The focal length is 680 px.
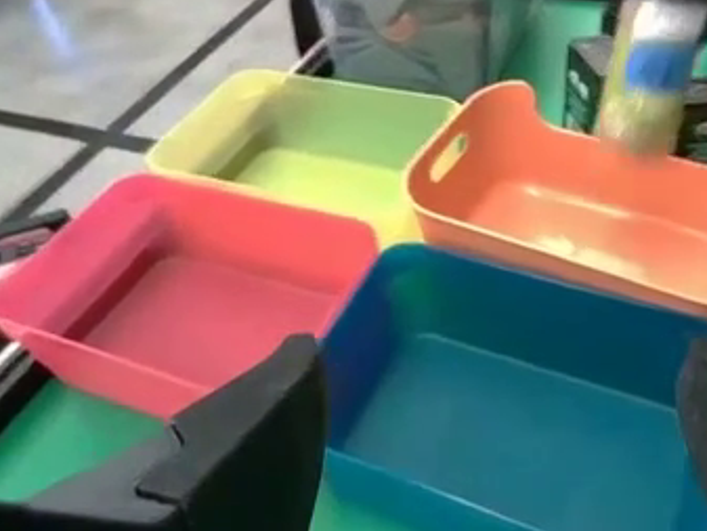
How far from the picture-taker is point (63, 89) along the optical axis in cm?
256.5

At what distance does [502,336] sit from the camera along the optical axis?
0.375m

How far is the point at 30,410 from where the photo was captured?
42.2 centimetres

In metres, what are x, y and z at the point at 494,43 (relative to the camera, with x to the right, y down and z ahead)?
(0.118, -0.185, 0.553)

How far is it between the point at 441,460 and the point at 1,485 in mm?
236

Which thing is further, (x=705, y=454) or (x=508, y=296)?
(x=508, y=296)

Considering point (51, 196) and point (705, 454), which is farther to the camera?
point (51, 196)

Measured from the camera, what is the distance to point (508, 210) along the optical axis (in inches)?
18.52

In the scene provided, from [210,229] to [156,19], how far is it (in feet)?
8.961

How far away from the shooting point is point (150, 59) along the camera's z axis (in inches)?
103.70

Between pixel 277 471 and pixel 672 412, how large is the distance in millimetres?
319

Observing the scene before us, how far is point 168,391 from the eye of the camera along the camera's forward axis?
0.350 metres

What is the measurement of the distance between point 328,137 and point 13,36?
9.555ft

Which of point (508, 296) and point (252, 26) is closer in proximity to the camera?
point (508, 296)

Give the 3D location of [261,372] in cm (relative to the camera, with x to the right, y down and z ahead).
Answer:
(-1.2, 1.4, 9.2)

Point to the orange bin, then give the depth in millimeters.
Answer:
(603, 227), 444 millimeters

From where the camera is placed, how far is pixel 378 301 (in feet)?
1.214

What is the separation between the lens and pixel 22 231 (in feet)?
4.101
